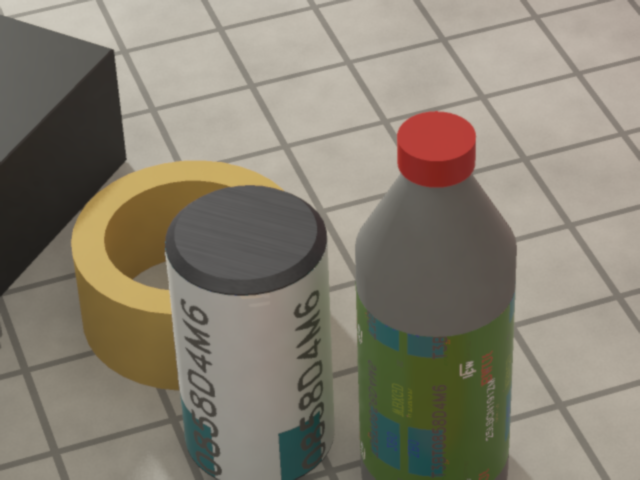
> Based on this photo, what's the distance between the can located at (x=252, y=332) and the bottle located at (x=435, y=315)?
7.9 cm
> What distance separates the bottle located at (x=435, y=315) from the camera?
84.3 cm
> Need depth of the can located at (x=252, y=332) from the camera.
87.6 cm
